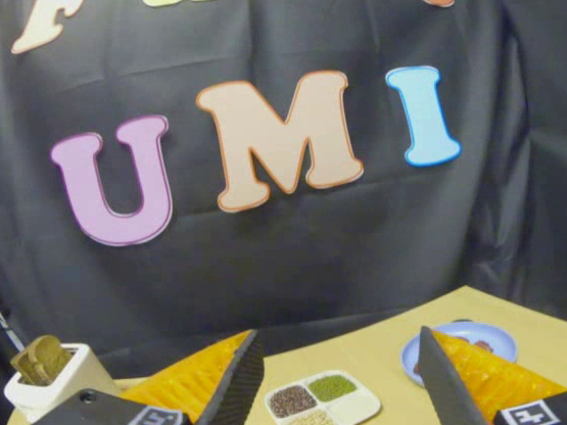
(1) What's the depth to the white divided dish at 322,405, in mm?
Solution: About 400 mm.
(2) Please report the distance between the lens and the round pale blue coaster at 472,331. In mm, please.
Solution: About 482 mm.
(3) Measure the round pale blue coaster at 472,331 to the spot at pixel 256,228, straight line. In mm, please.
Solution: About 472 mm.
